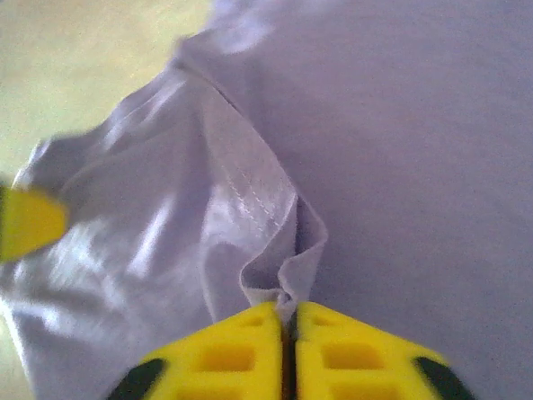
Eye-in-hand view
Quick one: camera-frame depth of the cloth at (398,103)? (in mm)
169 mm.
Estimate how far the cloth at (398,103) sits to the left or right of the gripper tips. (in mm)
53 mm to the right.
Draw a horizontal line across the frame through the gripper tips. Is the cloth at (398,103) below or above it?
Above.
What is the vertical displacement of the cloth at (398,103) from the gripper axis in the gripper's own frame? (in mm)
34 mm up.
